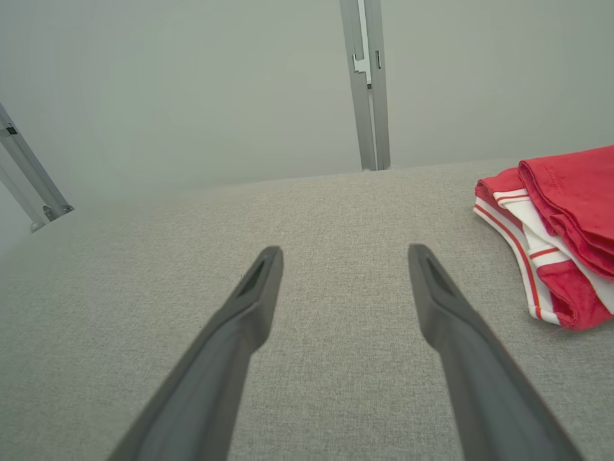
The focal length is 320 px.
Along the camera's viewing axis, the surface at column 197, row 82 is 30in out.
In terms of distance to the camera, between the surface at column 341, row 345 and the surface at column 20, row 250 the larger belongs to the surface at column 20, row 250.
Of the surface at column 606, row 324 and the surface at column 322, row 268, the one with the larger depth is the surface at column 322, row 268.
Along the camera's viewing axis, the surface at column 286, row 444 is 8in out.
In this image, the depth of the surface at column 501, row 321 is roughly 9in.
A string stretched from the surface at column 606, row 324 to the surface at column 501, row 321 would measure 3in.
